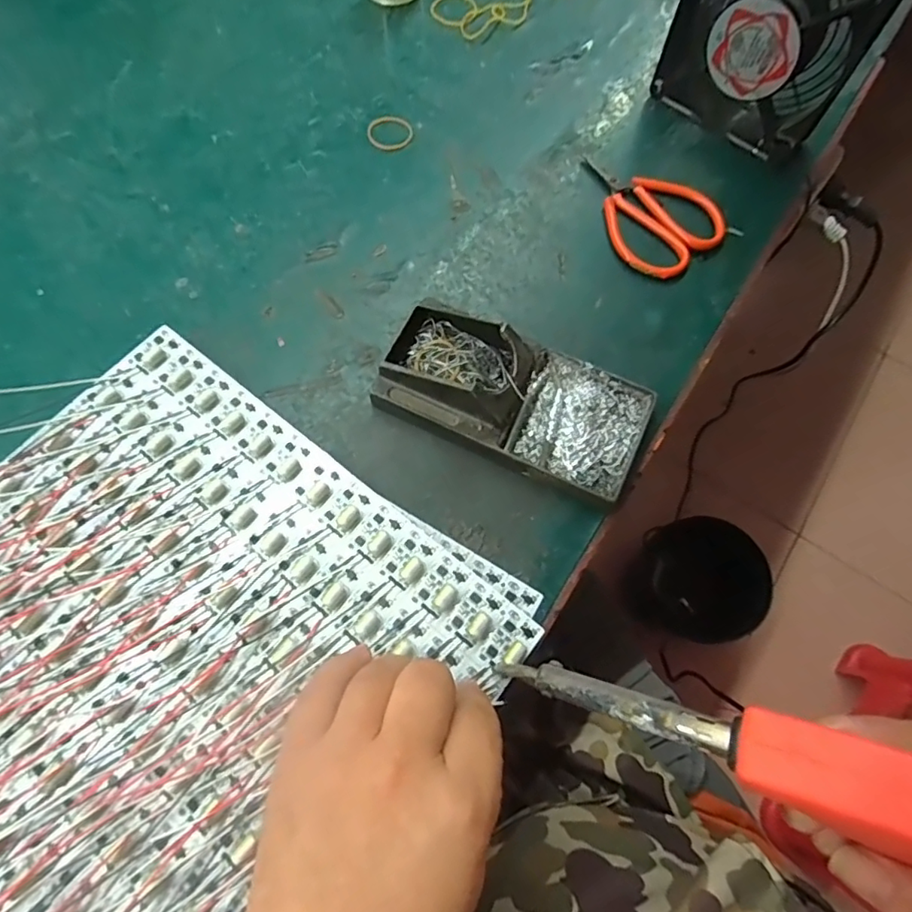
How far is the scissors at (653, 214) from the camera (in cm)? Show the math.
Edges: (581, 161), (729, 232)
Actual size across the line of sight: about 11.6 cm
Size in pixels = sqrt((729 - 581)^2 + (232 - 161)^2) = 164 px
Focal length: about 550 px
Distance from the camera = focal length * actual size / size in pixels = 550 * 11.6 / 164 = 38.9 cm
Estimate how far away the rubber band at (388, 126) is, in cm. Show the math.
Edges: (366, 133), (414, 133)
Actual size across the line of sight: about 3.7 cm
Size in pixels = 414 - 366 = 48 px
Distance from the camera = focal length * actual size / size in pixels = 550 * 3.7 / 48 = 42.4 cm
